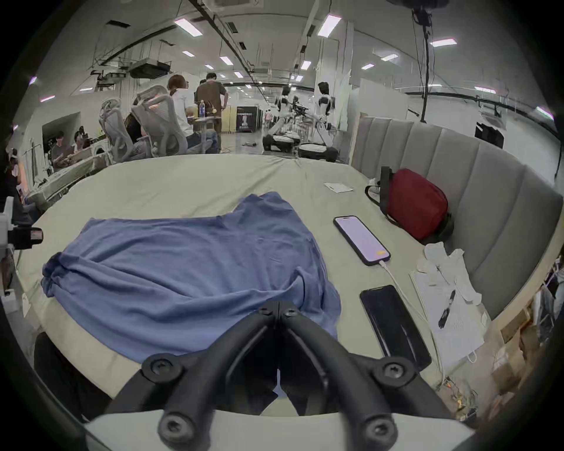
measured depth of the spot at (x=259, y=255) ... 0.290 meters
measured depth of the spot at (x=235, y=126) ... 5.946 meters
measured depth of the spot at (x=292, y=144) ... 3.468 meters
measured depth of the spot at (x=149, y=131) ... 0.955 meters
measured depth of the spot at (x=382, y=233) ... 0.394 meters
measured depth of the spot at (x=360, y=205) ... 0.514 meters
